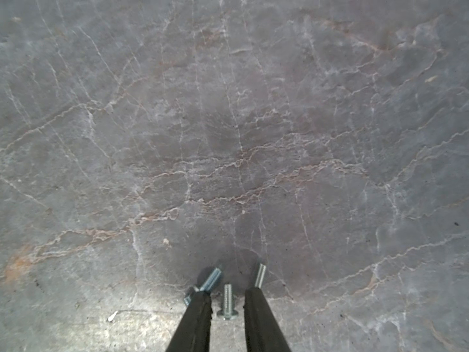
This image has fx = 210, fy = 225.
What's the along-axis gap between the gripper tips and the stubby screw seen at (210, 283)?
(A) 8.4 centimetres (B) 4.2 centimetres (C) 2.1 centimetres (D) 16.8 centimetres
C
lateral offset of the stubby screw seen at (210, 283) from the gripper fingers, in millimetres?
Left 10 millimetres.
